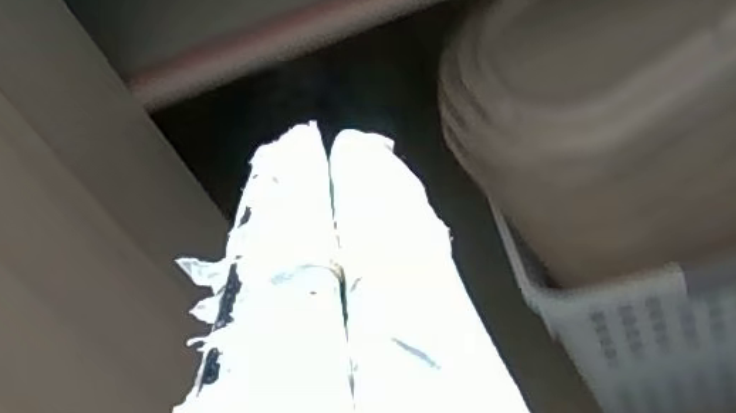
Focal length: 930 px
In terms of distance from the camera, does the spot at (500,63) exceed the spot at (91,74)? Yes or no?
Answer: yes
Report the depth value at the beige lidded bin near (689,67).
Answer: 18.6 inches
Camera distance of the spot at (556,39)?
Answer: 20.2 inches
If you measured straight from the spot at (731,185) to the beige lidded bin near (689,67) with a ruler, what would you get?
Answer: 3.6 inches
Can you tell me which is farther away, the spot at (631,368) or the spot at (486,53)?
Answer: the spot at (631,368)
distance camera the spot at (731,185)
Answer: 21.0 inches
